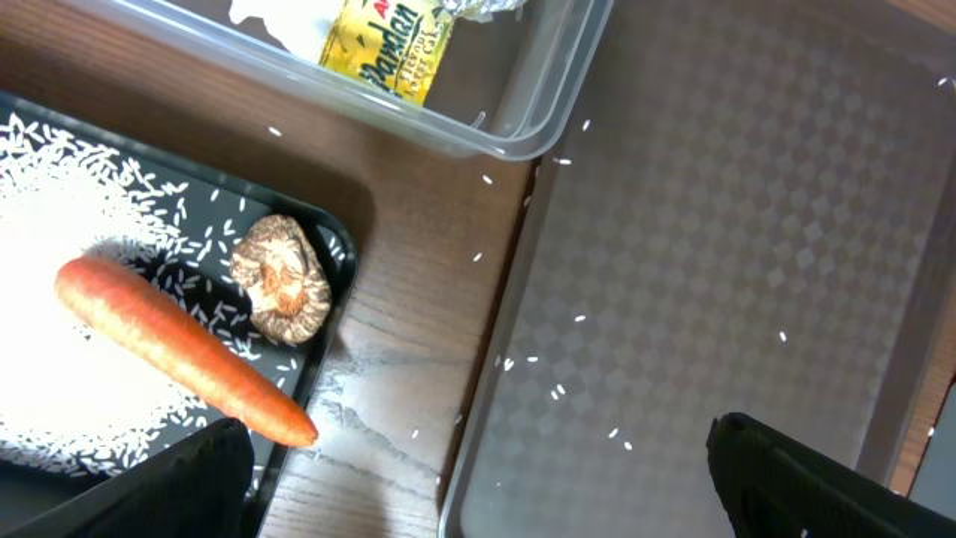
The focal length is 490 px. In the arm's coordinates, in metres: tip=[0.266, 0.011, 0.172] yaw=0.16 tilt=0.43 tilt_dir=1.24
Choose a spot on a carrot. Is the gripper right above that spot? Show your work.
Carrot: at (105, 292)
Spot straight below the gripper: (412, 303)
Error right in the picture ≈ -0.135 m
Error up in the picture ≈ 0.014 m
Picture right, in the arm's axes = (cos(yaw), sin(yaw)) = (cos(0.16), sin(0.16)) = (0.987, 0.159)
Picture up, in the arm's axes = (-sin(yaw), cos(yaw)) = (-0.159, 0.987)
Move = error right × picture right + error up × picture up = -0.135 × (0.987, 0.159) + 0.014 × (-0.159, 0.987) = (-0.135, -0.008) m
Target = tip + move = (0.266, 0.011) + (-0.135, -0.008) = (0.131, 0.003) m
Length of the move = √((-0.135)² + (-0.008)²) = 0.135 m
Lined up (within 0.02 m)? 0.135 ≥ 0.02, so no
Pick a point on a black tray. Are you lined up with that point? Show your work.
Black tray: at (35, 490)
Spot straight below the gripper: (412, 303)
Error right in the picture ≈ -0.185 m
Error up in the picture ≈ -0.088 m
Picture right, in the arm's axes = (cos(yaw), sin(yaw)) = (cos(0.16), sin(0.16)) = (0.987, 0.159)
Picture up, in the arm's axes = (-sin(yaw), cos(yaw)) = (-0.159, 0.987)
Move = error right × picture right + error up × picture up = -0.185 × (0.987, 0.159) + (-0.088) × (-0.159, 0.987) = (-0.169, -0.116) m
Target = tip + move = (0.266, 0.011) + (-0.169, -0.116) = (0.097, -0.105) m
Length of the move = √((-0.169)² + (-0.116)²) = 0.205 m
Lined up (within 0.02 m)? 0.205 ≥ 0.02, so no
